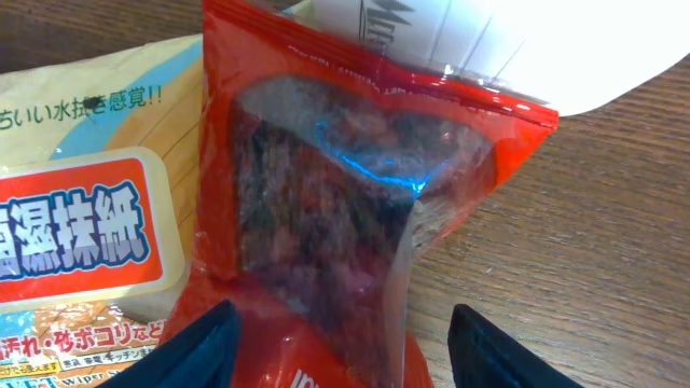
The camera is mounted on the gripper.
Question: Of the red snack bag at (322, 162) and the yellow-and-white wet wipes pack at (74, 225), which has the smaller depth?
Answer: That would be the red snack bag.

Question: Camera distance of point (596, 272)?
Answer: Approximately 129 mm.

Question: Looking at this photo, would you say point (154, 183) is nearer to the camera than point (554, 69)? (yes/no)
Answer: no

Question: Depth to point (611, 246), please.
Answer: Somewhere near 128 mm.

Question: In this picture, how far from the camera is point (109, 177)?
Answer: Somewhere near 116 mm.

